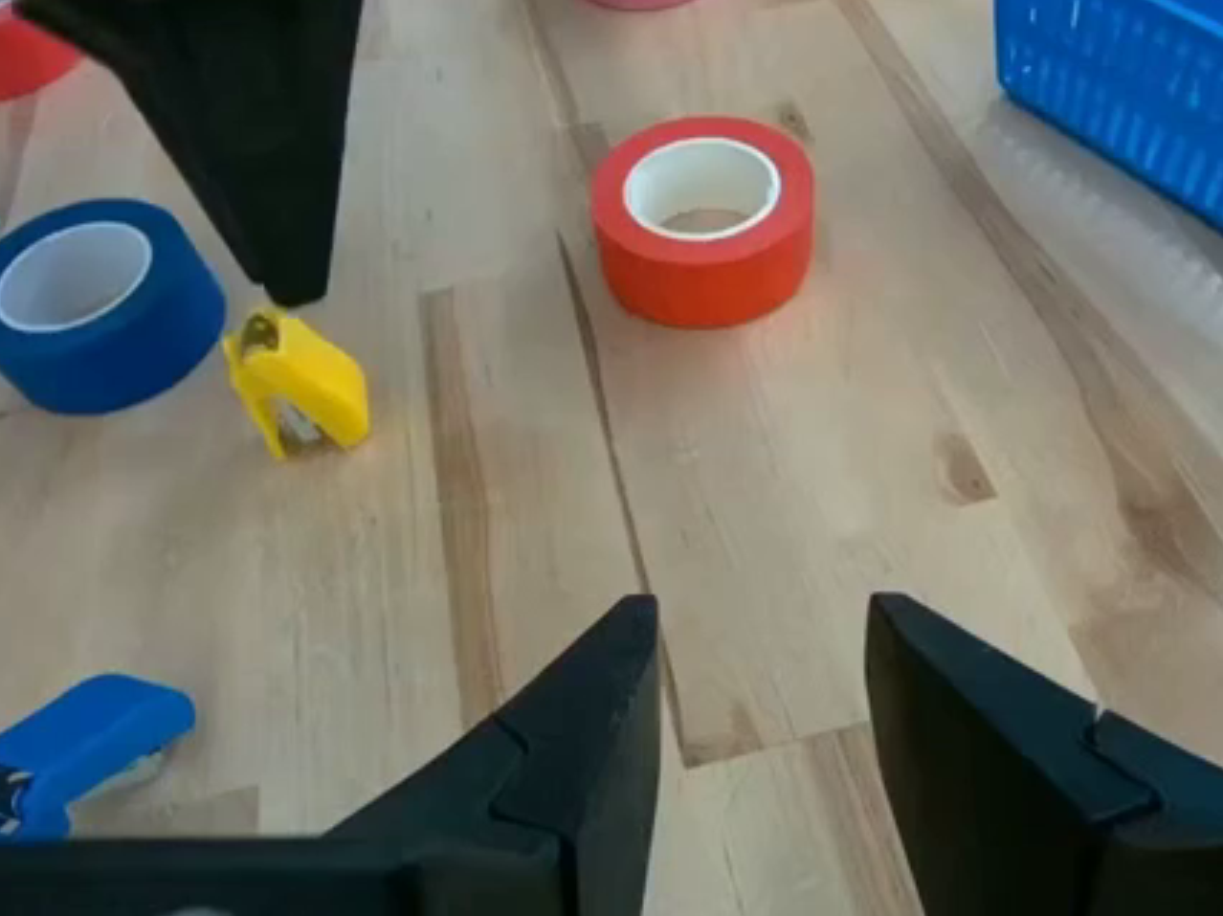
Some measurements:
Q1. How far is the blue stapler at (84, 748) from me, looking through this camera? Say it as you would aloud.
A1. one hundred seventy-two millimetres

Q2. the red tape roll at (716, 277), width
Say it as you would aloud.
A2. fifty-seven millimetres

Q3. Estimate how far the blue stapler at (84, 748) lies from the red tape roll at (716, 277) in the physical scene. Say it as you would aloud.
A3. one hundred seventy-one millimetres

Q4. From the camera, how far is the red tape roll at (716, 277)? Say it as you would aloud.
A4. two hundred forty-one millimetres

